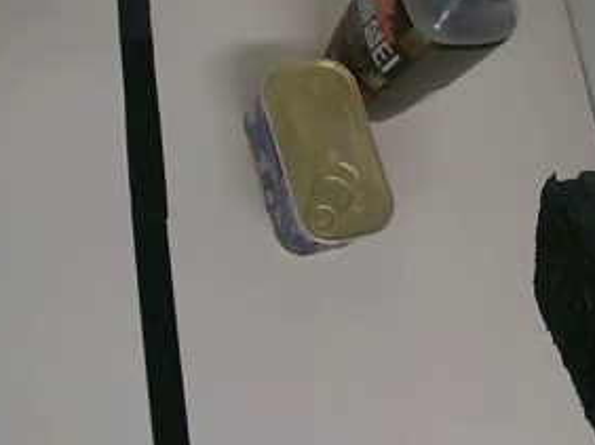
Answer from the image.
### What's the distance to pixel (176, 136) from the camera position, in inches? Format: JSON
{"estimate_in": 18}

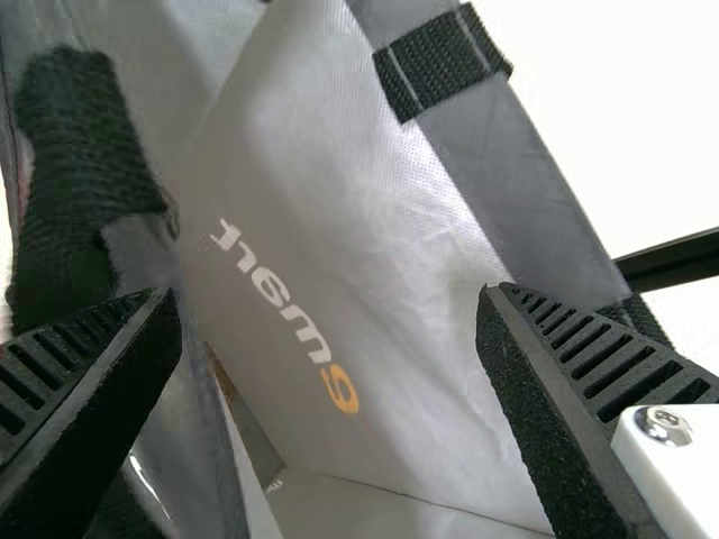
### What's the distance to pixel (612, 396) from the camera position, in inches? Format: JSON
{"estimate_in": 3}

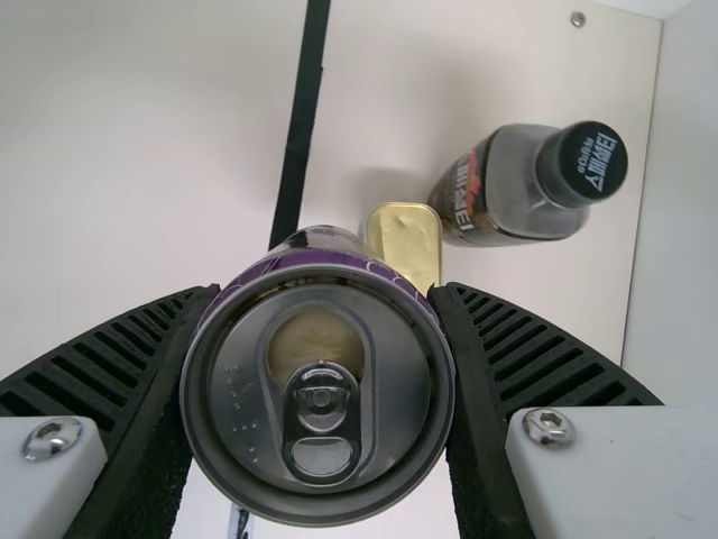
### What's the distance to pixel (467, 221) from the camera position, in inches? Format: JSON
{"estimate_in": 11}

